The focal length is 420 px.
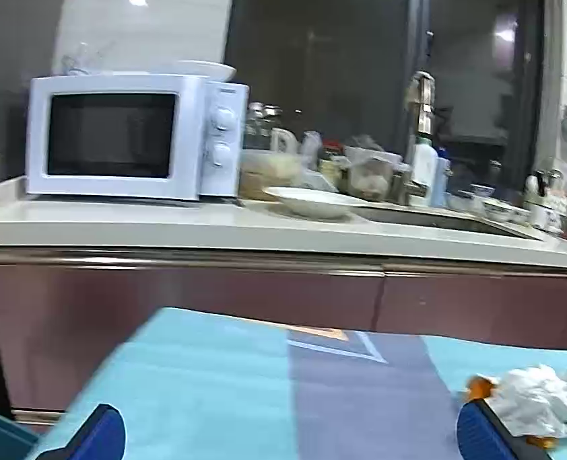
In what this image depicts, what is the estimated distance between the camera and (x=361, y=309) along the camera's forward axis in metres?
0.789

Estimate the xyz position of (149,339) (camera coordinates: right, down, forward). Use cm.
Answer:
(-15.0, 12.0, 43.8)

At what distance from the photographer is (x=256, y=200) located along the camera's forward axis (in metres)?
0.972

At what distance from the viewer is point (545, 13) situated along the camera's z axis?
1.583 m

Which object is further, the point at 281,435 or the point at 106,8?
the point at 106,8

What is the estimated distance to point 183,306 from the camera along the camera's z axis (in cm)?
68.9

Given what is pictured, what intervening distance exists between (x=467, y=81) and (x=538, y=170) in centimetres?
55.6

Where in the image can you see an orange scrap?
(481, 389)

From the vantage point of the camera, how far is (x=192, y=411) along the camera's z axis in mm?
325

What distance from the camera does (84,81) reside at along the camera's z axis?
2.417ft

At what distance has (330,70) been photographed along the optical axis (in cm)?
138.6

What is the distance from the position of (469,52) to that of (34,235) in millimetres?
1731

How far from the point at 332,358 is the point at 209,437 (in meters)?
0.192

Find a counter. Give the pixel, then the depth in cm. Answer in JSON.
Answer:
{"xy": [286, 231], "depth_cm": 71.5}

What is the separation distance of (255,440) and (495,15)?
78.59 inches

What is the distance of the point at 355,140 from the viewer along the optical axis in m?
1.373

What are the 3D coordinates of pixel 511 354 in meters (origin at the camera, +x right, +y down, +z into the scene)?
(0.312, 0.160, 0.489)

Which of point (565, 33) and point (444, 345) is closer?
point (444, 345)

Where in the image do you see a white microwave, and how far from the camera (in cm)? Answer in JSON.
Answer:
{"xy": [131, 144], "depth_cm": 78.0}

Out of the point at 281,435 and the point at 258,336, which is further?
the point at 258,336
